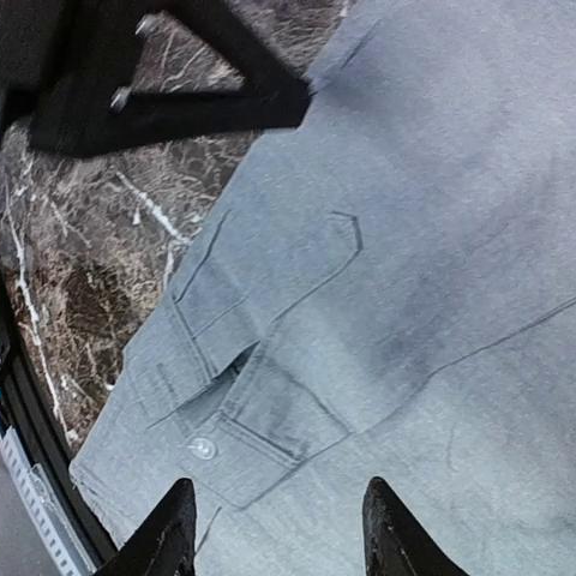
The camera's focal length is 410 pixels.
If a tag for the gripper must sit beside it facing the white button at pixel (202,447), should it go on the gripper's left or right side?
left
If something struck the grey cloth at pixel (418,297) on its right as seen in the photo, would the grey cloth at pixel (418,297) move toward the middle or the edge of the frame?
the middle
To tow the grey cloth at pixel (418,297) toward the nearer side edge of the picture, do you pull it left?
no
